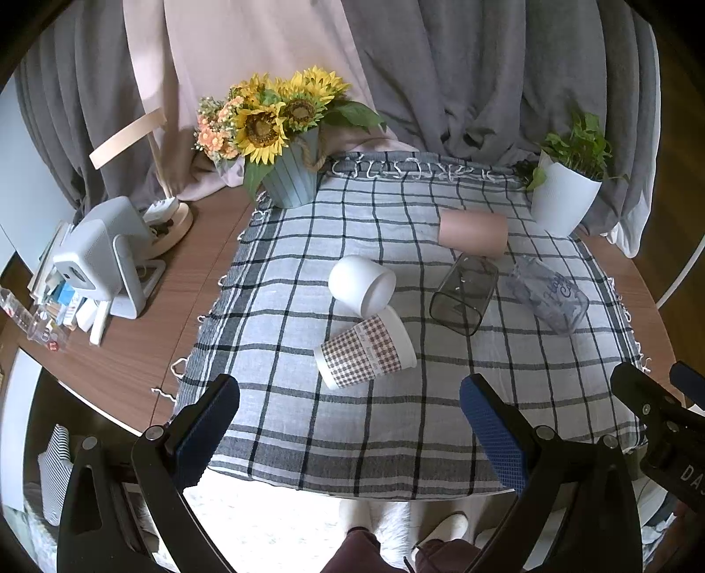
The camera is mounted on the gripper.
Input: Quick check: is the white cup at 361,283 too wide for fingers that open to 13 cm? True or false?
Output: False
Input: Where the checked cloth at 397,436 currently is, that's where the checkered paper cup at 378,347 should go; what's the move in the camera's left/right, up/down and forward/back directions? Answer in centimetres. No need to be exact. Positive means left and down and forward.
Output: -2, 10, 0
Input: As the image shows it, is the white plant pot at 564,198 left or right of the checkered paper cup at 378,347?
Output: right
Input: With the white plant pot at 564,198 as reference, answer right or left: where is the white cup at 361,283 in the image?
Output: left
Input: Image-space vertical direction of the checkered paper cup at 378,347 relative to the white plant pot at 564,198: up or down?
Output: down
Input: Along the horizontal axis of the image, is the pink cup at 478,233 left or right of the white cup at 361,283?
Output: right
